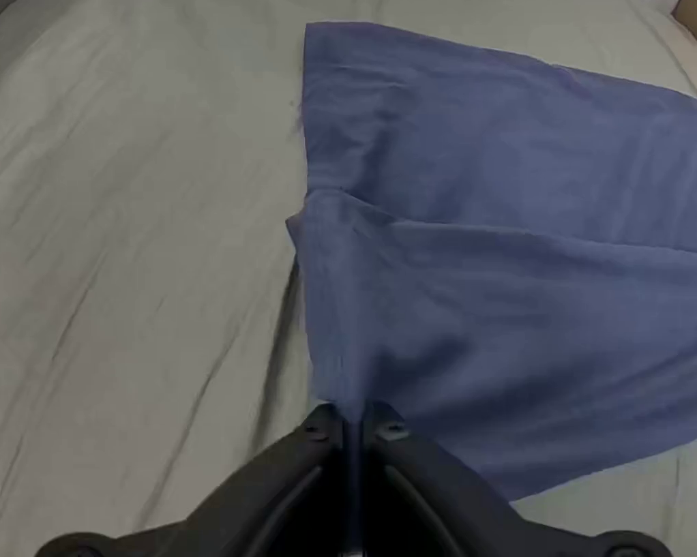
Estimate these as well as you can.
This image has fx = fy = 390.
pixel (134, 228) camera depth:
0.19m
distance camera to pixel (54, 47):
0.27m
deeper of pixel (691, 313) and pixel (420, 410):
pixel (691, 313)
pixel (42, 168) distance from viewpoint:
0.21m
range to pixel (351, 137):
0.24m
